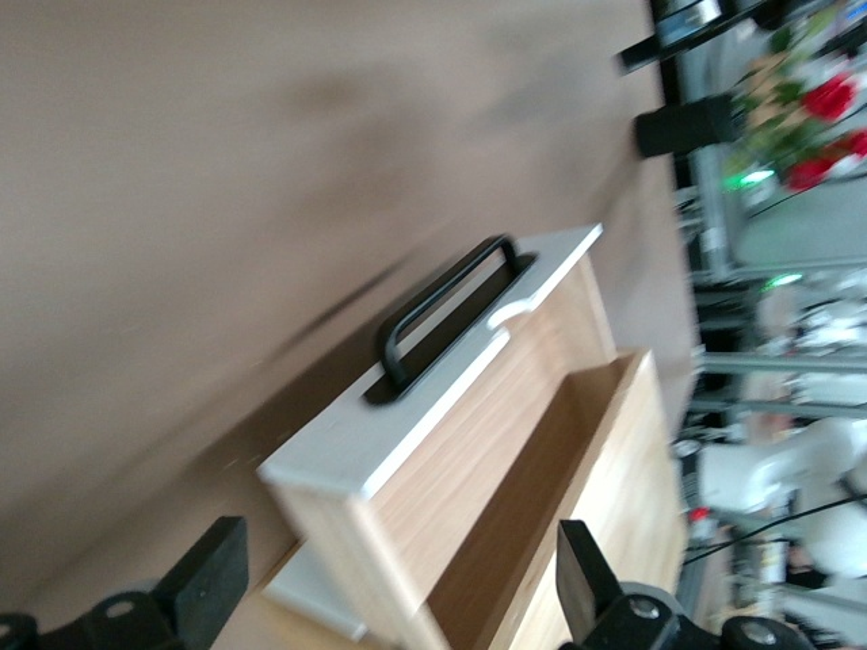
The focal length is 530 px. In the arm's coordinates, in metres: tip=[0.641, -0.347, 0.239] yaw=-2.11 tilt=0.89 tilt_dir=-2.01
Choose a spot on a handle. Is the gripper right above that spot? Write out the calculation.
Handle: at (408, 314)
Going straight down, the gripper lands at: (111, 434)
Error right in the image ≈ 0.134 m
Error up in the image ≈ 0.070 m
Image right, in the arm's axes = (cos(yaw), sin(yaw)) = (cos(-2.11), sin(-2.11)) = (-0.513, -0.858)
Image up, in the arm's axes = (-sin(yaw), cos(yaw)) = (0.858, -0.513)
Move = error right × image right + error up × image up = 0.134 × (-0.513, -0.858) + 0.070 × (0.858, -0.513) = (-0.009, -0.151) m
Target = tip + move = (0.641, -0.347) + (-0.009, -0.151) = (0.632, -0.498) m
Distance to move = √((-0.009)² + (-0.151)²) = 0.151 m
Lined up (within 0.02 m)? 0.151 ≥ 0.02, so no
